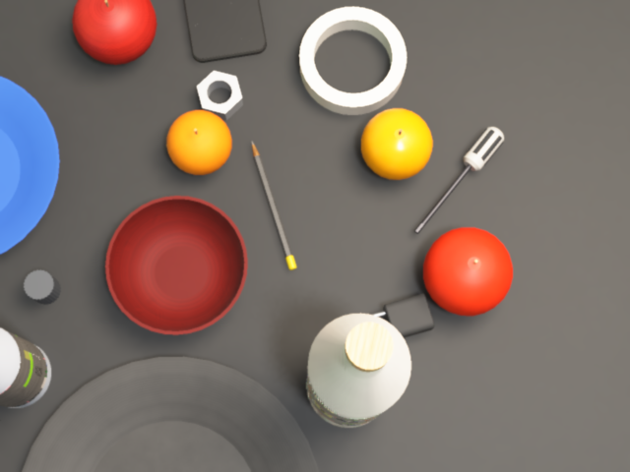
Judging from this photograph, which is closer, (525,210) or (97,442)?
(97,442)

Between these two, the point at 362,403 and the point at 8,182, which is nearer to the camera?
the point at 362,403

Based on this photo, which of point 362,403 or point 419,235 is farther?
point 419,235

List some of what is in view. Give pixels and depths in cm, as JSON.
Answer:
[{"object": "cap", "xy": [41, 287], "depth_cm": 94.0}, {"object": "nut", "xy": [218, 83], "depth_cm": 100.3}]

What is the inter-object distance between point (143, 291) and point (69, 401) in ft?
0.387

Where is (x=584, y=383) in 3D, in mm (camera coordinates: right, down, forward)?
(246, 135, 957)

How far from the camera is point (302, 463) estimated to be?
922 millimetres

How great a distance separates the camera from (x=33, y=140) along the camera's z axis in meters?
0.988

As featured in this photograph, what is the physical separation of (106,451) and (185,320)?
136mm

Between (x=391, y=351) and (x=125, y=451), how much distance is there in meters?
0.370

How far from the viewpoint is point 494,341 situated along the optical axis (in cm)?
96.4

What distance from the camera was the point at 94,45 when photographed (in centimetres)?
96.6

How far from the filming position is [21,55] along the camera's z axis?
1.020 m

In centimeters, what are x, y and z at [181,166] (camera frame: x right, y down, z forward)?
(-12.2, -6.4, 96.2)

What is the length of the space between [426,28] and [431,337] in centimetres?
30.7

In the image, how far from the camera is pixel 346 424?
887mm

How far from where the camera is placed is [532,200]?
3.264ft

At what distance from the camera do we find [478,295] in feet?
2.978
